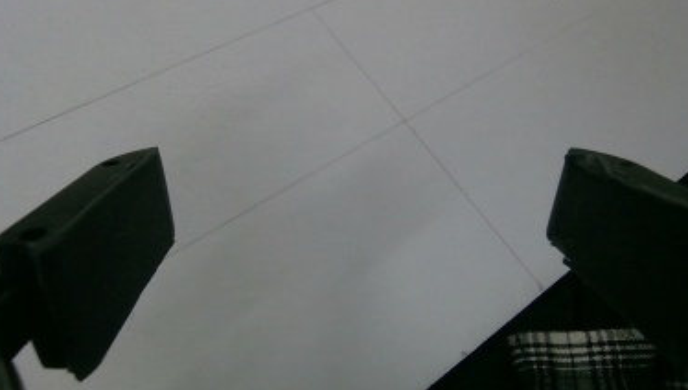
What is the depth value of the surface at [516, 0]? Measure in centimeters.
26.2cm.
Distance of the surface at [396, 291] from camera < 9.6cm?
Nope.
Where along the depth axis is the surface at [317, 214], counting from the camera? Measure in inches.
7.4in.
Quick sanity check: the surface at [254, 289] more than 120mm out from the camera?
Yep.
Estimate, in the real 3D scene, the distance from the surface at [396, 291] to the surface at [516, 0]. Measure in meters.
0.208m.
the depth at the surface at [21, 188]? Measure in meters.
0.176m.
